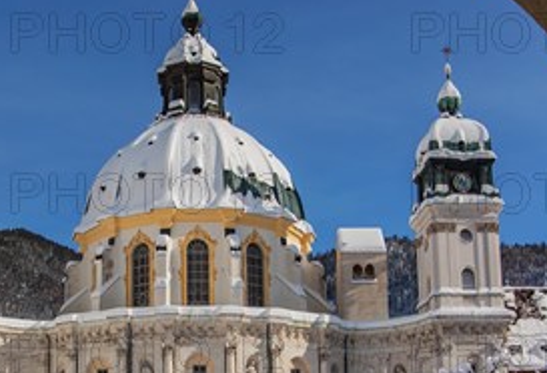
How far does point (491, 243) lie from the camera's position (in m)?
71.7

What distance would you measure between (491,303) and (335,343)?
9.85 meters

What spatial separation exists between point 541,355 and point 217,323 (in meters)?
23.0

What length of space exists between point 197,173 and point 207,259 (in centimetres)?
613

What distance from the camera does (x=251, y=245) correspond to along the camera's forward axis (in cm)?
7508

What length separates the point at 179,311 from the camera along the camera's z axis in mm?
67537

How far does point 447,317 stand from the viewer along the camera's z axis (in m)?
69.0

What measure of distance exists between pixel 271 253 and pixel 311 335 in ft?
24.1

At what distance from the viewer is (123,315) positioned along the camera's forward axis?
68386 mm

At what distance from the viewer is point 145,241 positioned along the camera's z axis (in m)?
74.2

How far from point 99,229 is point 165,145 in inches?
290

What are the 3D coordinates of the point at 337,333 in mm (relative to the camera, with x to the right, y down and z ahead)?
(3983, 9164, 72484)

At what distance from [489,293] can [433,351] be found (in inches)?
192

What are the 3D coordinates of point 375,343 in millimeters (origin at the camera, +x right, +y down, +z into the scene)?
(6363, 9816, 72769)

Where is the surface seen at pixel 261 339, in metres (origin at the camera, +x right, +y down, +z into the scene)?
(-0.71, 9.09, 68.83)

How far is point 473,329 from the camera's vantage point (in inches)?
2727

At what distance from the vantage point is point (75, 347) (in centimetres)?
6964

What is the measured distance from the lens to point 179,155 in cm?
7767
